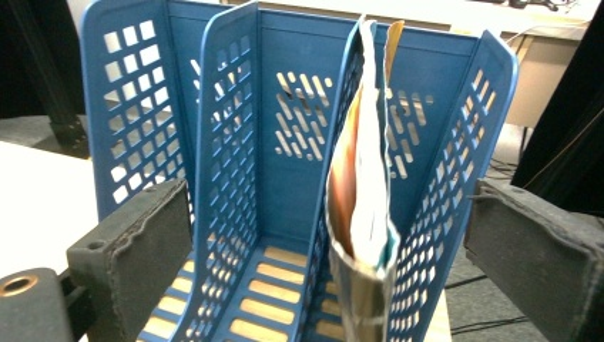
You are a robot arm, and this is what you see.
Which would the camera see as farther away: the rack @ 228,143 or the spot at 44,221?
spot at 44,221
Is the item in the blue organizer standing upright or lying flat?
Standing upright
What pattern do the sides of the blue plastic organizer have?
Its sides have a grid of slanted cut-out holes.
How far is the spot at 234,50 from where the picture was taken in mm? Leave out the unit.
229
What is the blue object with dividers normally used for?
It is normally used for holding and sorting things like files, papers or magazines.
